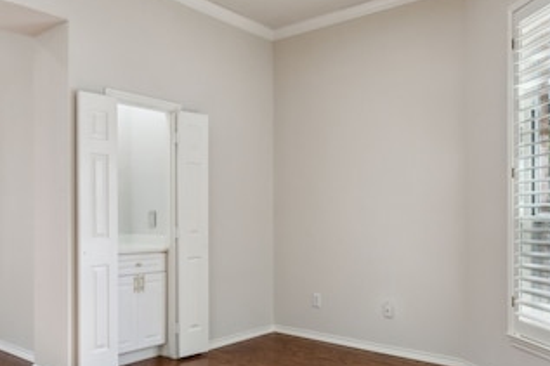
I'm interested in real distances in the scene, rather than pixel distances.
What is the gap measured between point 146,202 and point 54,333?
5.80ft

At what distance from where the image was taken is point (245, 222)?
5.11 m

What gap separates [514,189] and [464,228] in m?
0.75

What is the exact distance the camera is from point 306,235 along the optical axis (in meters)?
5.14

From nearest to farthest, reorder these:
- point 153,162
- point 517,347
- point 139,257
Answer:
point 517,347, point 139,257, point 153,162

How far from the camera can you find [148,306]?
4204mm

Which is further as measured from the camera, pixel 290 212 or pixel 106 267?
pixel 290 212

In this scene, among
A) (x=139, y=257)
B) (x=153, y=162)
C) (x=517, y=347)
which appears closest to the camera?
(x=517, y=347)

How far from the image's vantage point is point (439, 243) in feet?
14.3

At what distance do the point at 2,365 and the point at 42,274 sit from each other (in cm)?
96

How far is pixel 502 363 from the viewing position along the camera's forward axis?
12.1 ft

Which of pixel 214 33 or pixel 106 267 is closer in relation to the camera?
pixel 106 267

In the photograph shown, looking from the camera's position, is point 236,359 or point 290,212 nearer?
point 236,359

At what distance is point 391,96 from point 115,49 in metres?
2.34

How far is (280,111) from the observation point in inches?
213

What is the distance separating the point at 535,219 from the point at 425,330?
1479mm

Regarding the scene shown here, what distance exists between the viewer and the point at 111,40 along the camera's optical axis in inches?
154

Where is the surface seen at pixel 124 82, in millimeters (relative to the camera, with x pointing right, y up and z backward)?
(-1176, 769, -3980)

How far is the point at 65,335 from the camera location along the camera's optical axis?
11.4 ft

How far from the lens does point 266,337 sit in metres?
5.10

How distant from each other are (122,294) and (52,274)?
0.60m

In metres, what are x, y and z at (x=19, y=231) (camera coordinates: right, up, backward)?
(-2.24, -0.43, -4.33)

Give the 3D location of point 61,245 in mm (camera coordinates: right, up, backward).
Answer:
(-1520, -445, -3537)
